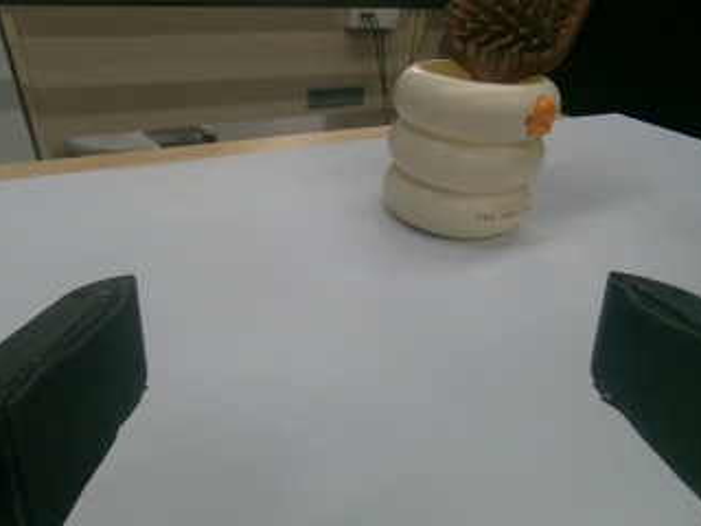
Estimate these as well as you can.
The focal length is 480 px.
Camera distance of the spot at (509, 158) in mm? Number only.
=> 288
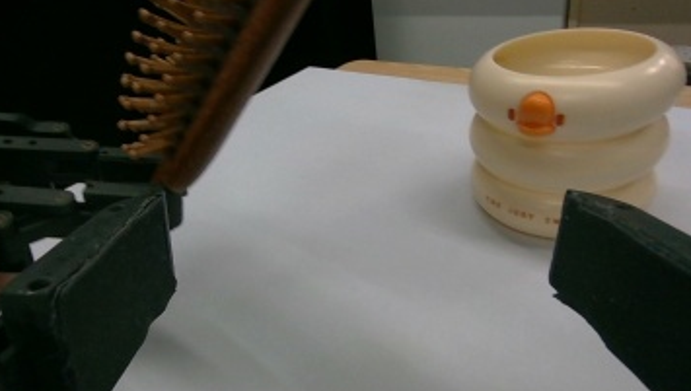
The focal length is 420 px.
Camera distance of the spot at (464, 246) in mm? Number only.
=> 269
